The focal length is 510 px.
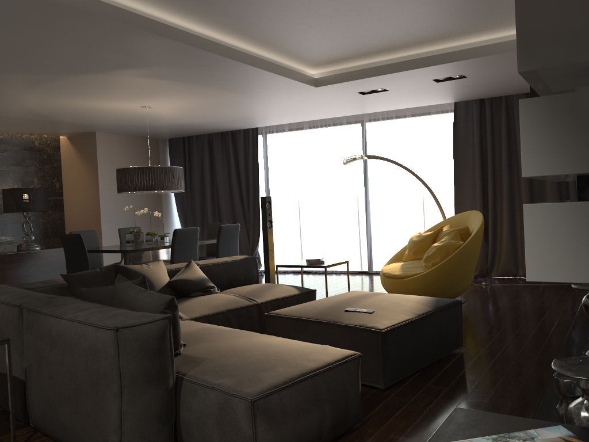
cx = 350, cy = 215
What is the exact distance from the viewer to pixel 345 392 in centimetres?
241

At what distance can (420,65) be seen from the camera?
520 cm

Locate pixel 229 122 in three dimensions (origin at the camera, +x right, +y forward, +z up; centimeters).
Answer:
(-186, 782, 145)

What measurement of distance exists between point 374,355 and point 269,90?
12.4 ft

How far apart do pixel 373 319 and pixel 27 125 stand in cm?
662

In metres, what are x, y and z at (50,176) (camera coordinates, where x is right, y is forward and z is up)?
(-4.98, 8.41, 0.65)

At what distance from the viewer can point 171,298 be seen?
249 cm

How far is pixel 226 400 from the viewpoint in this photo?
6.92 feet

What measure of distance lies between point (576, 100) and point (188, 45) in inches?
154

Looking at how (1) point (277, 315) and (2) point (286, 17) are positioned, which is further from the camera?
(2) point (286, 17)

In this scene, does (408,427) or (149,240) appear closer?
(408,427)

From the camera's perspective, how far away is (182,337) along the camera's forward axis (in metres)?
2.67

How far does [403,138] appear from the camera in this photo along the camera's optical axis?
7.93m

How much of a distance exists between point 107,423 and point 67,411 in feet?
1.03

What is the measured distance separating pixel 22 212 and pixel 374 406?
718cm

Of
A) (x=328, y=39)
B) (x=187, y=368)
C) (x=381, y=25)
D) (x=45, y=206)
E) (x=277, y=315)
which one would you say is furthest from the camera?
(x=45, y=206)

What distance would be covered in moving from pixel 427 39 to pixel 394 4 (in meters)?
0.97

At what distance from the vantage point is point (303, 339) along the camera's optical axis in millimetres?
3387

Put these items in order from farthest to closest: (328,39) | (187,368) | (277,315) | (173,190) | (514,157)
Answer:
(514,157) → (173,190) → (328,39) → (277,315) → (187,368)

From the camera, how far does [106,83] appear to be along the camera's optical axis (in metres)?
5.19

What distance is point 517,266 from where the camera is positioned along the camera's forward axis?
23.2 feet

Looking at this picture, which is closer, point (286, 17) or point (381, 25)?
point (286, 17)

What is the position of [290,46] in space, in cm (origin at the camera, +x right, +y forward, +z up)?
(-58, 488, 163)
